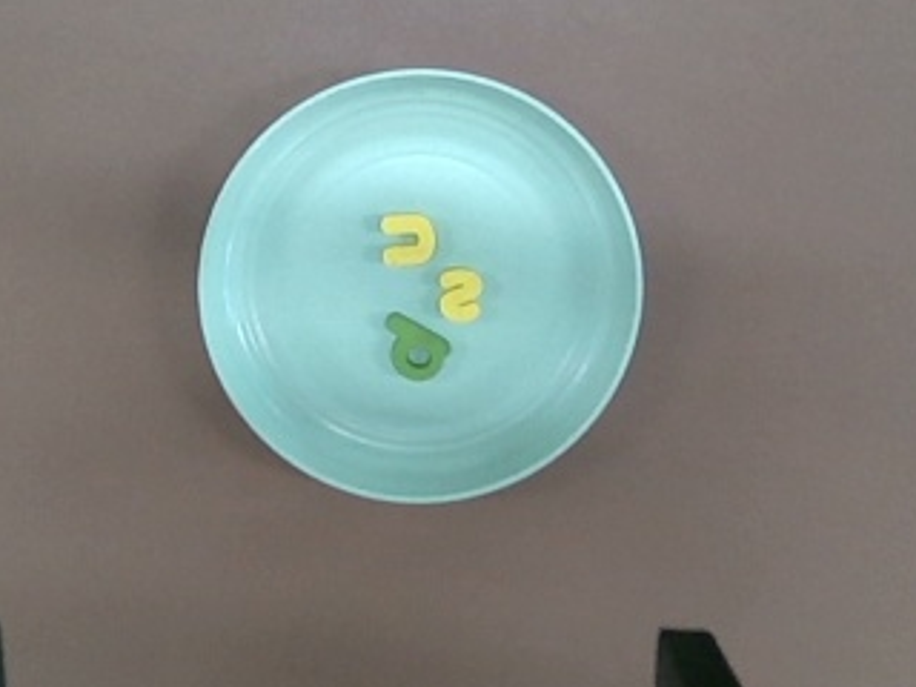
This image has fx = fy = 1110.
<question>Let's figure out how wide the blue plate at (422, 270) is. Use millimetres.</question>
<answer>198</answer>
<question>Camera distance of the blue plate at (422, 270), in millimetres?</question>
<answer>513</answer>
